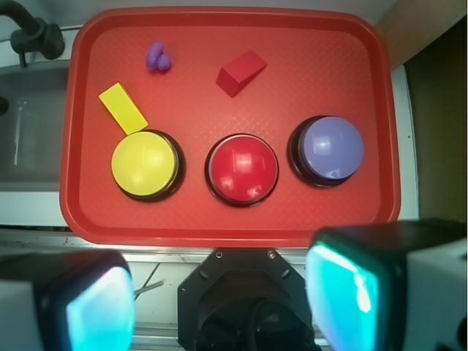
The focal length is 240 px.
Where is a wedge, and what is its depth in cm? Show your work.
Pixel: (242, 72)
Edge pixels: (222, 88), (256, 54)
Span in the image = √((256 − 222)² + (88 − 54)²) = 48 px
Physical span ≈ 6.2 cm
Distance = focal length × physical span ÷ span in the image = 240 × 6.2 ÷ 48 = 31.0 cm
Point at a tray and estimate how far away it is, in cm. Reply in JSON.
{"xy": [380, 110], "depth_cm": 29.9}
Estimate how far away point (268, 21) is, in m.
0.30
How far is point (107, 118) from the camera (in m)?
0.30
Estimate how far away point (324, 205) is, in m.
0.29
